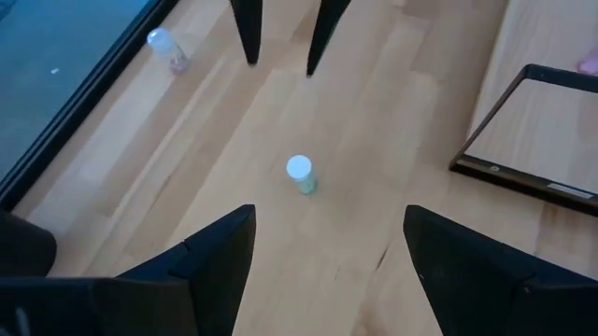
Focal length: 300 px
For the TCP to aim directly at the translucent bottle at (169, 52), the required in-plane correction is 20.8 centimetres left and 6.8 centimetres up.
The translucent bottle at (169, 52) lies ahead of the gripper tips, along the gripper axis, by 38.1 centimetres.
